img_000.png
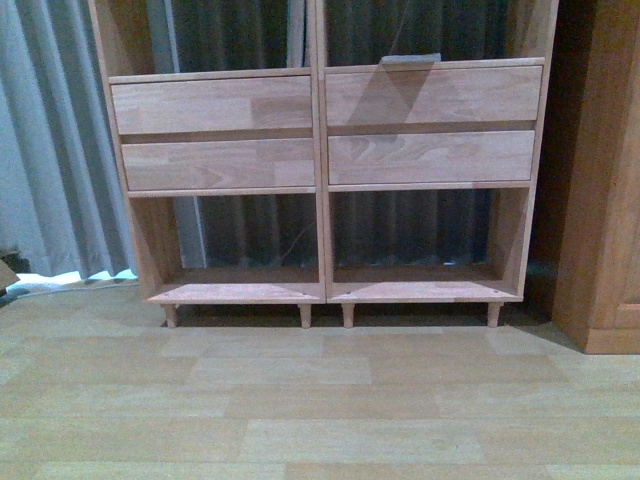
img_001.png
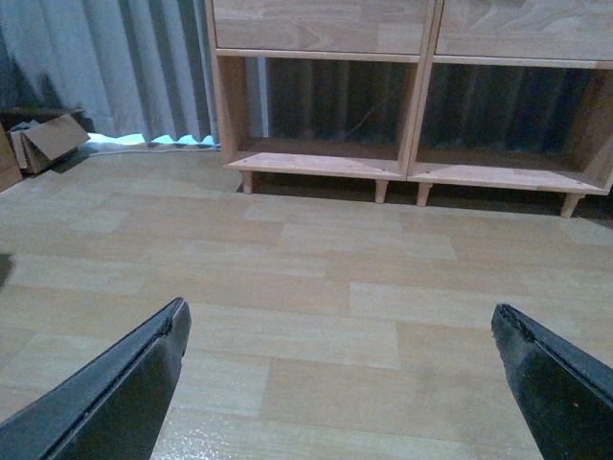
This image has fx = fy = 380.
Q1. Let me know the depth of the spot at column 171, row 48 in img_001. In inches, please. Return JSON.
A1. {"estimate_in": 56.7}

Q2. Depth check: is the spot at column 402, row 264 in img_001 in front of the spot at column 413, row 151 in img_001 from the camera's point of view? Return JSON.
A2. {"estimate": true}

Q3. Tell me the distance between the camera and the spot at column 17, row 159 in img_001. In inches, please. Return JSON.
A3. {"estimate_in": 54.2}

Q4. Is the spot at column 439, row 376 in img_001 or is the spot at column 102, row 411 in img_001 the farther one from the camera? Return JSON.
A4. {"estimate": "spot at column 439, row 376 in img_001"}

